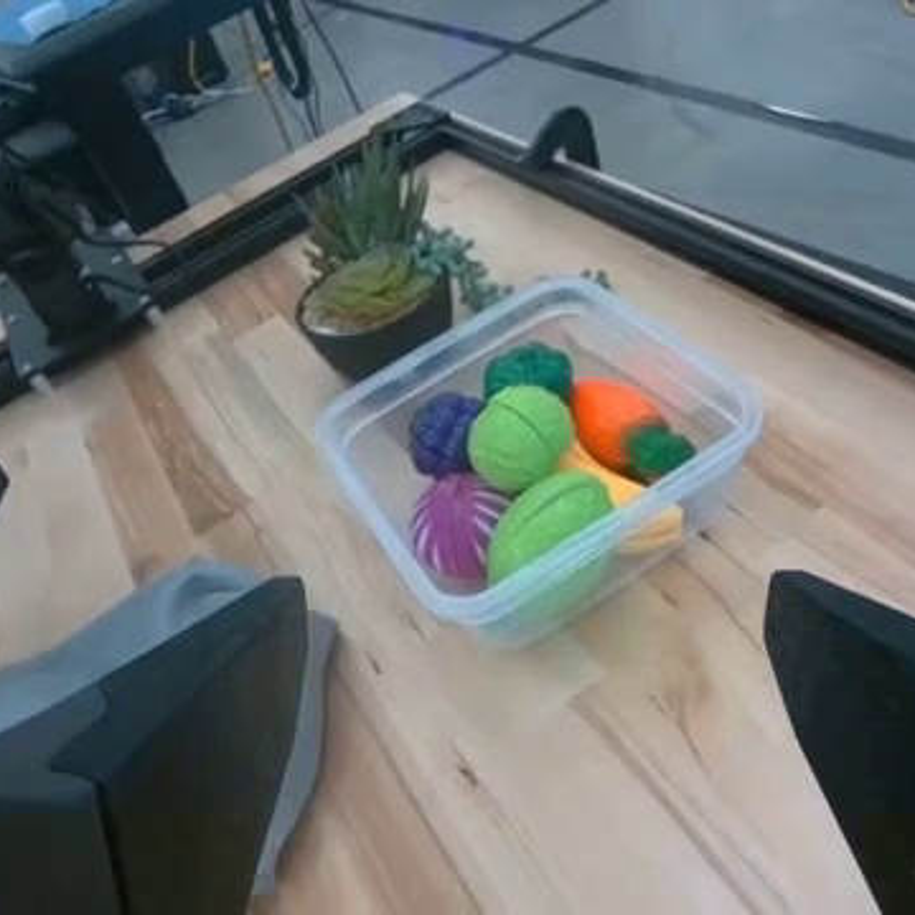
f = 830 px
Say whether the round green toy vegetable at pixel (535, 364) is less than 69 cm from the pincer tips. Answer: Yep
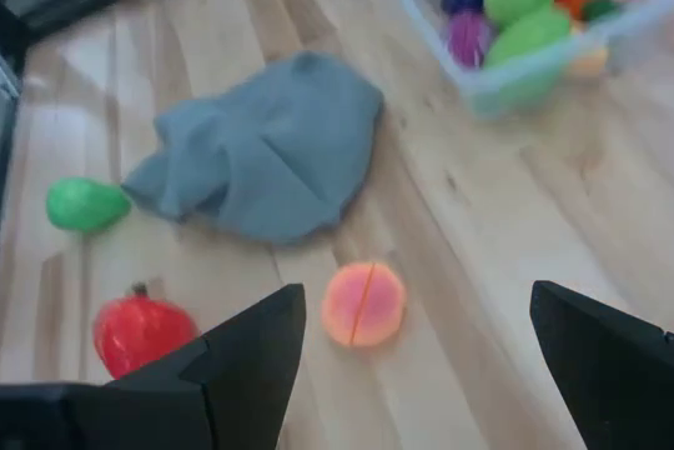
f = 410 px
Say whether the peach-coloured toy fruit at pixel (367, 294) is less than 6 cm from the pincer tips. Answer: Nope
